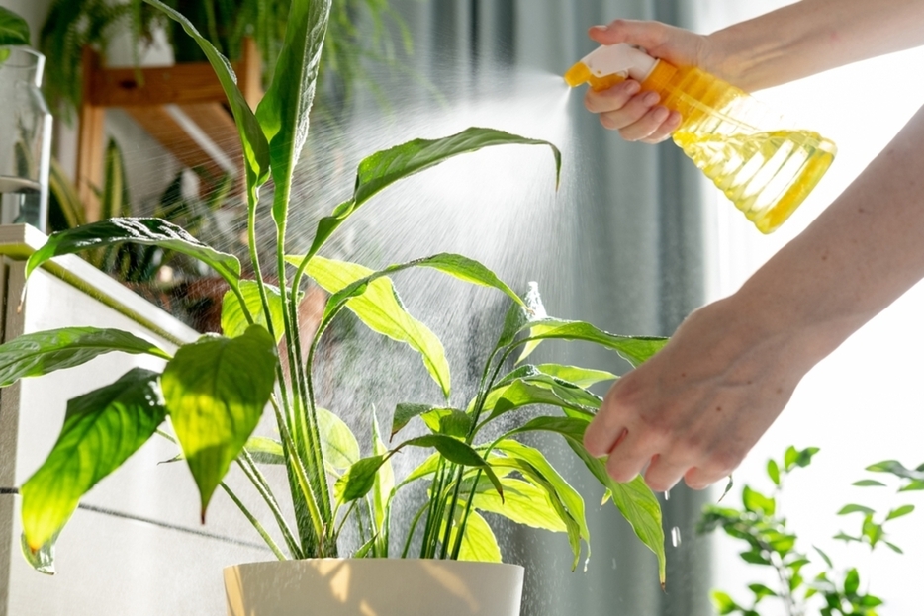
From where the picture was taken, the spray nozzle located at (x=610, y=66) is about 111.4 cm away.
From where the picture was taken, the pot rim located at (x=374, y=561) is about 88.3 cm away.
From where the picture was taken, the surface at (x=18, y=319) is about 100.8 cm away.
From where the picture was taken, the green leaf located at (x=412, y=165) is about 90.7 cm away.
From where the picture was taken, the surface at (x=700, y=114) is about 117.6 cm away.
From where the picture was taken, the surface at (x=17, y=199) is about 126.0 cm away.
